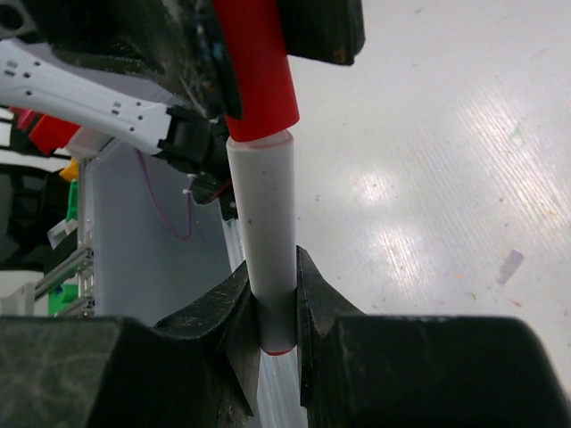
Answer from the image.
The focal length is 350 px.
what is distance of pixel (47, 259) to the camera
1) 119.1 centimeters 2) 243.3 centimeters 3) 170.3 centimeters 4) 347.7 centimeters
1)
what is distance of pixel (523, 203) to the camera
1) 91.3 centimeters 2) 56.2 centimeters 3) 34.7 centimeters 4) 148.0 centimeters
3)
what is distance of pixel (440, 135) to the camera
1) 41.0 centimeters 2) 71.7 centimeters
1)
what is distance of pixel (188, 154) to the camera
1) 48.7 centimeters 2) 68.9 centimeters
1)
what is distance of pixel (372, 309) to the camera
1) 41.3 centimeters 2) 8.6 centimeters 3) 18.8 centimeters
1)
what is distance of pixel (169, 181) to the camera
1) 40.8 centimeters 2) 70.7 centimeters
2)
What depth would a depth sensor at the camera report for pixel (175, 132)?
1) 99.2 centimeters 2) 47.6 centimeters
2)
